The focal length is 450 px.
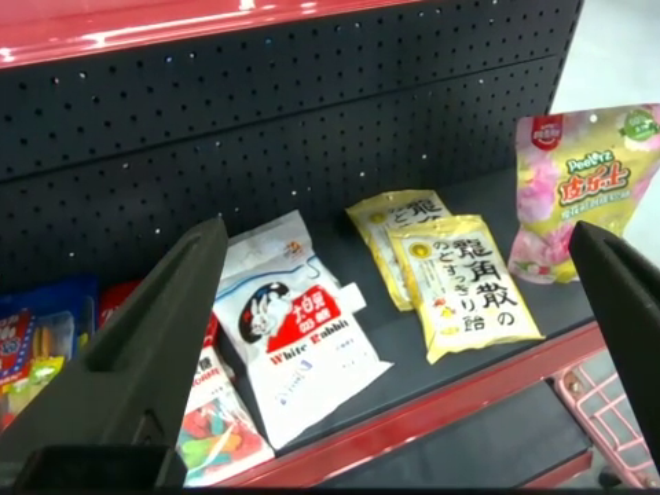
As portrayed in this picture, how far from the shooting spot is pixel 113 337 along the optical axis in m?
0.090

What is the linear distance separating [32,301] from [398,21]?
0.512 meters

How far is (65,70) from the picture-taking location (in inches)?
16.65

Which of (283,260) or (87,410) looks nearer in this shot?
(87,410)

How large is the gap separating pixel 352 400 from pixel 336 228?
0.816ft

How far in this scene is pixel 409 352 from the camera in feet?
1.567

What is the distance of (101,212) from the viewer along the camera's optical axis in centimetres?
52.0

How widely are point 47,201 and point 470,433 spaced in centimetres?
72.8

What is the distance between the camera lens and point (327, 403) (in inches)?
17.17

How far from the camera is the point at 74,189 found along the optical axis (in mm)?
493

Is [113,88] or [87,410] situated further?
[113,88]

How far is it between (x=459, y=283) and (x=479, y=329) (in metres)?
0.058

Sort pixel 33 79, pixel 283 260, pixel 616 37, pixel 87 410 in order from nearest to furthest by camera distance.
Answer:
1. pixel 87 410
2. pixel 33 79
3. pixel 283 260
4. pixel 616 37

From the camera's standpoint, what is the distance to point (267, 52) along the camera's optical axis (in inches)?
18.44

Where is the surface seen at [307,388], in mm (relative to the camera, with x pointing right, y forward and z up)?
(-21, 437, -136)

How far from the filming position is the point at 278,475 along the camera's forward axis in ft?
1.361

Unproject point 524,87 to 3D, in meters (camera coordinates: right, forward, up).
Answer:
(0.268, 0.606, 0.221)

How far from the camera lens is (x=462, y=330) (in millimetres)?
471

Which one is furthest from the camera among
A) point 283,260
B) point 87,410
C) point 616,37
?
point 616,37

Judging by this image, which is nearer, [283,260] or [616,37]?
[283,260]

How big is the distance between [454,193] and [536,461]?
1.630 feet

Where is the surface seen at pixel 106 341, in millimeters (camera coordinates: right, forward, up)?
(-42, 89, -18)

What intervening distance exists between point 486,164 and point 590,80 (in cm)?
187.7
